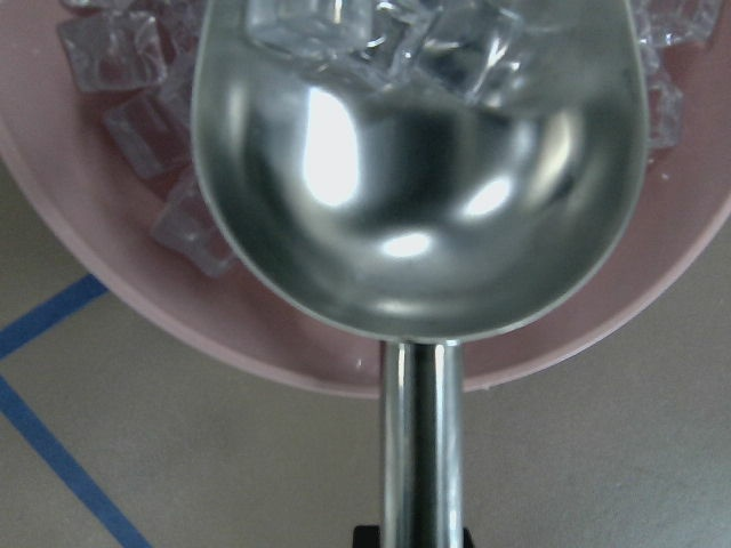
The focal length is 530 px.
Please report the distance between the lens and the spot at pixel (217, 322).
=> Its depth is about 0.134 m.
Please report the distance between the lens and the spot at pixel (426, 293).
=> Its depth is about 0.119 m.
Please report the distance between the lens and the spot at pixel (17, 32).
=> Its depth is about 0.121 m.
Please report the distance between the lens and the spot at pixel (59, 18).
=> Its depth is about 0.136 m.
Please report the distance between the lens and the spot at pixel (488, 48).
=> Its depth is about 0.127 m.
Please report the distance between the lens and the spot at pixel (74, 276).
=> Its depth is about 0.212 m.
